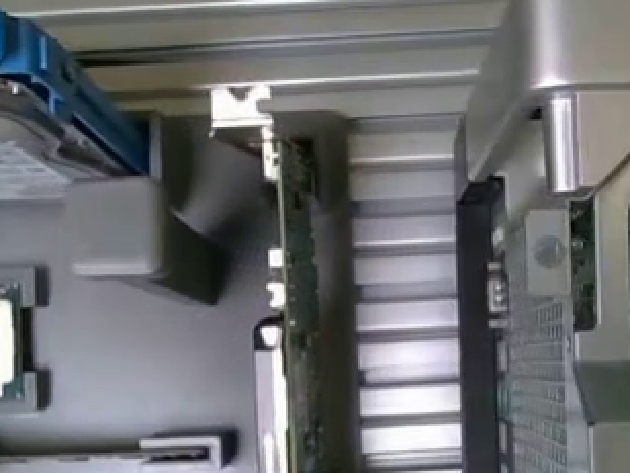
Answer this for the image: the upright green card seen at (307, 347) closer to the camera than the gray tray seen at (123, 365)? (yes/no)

Yes.

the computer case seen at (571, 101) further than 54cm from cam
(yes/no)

No.

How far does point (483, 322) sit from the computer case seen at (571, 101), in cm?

15.6cm.

